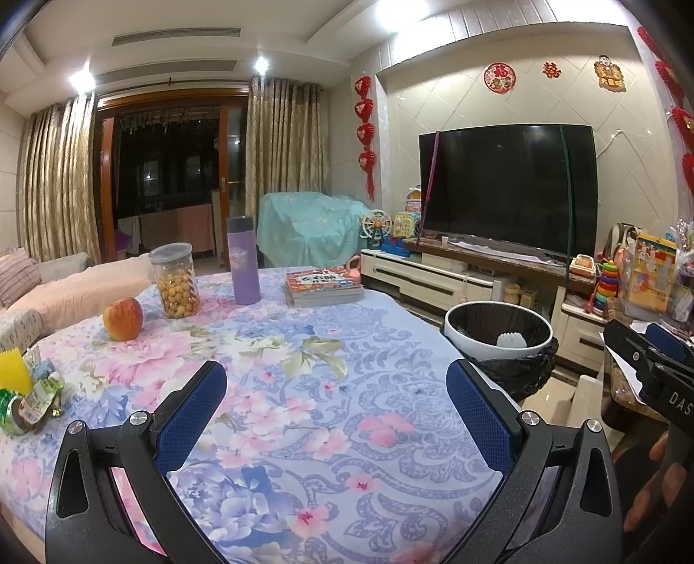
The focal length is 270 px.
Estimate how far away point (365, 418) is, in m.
0.254
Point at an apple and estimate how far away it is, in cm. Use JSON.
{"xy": [124, 318], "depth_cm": 38.3}
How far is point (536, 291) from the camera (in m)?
1.127
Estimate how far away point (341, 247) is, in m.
2.131
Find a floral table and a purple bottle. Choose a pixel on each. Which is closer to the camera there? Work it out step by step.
Floral table: pixel (304, 391), depth ≈ 30.1 cm
Purple bottle: pixel (244, 265), depth ≈ 55.5 cm
Comparison: 30.1 < 55.5
Answer: floral table
